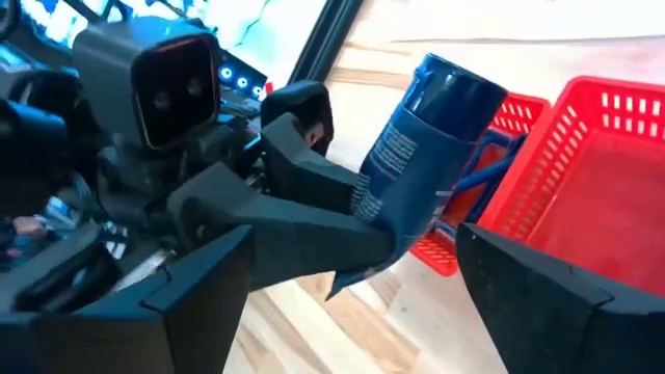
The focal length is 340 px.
Query: Swinging the camera to the left, is the red basket seen at (578,203) lost from view earlier or later than the middle of the current shot?
Result: earlier
Query: Suppose a fan blew on the cap seen at (453,99) from the side that faces the centre of the picture. Which way would it get pushed, right or left?
Result: right
Query: To slide the red basket seen at (578,203) to the horizontal centre of the photo, which way should it move, right or left?
Result: left
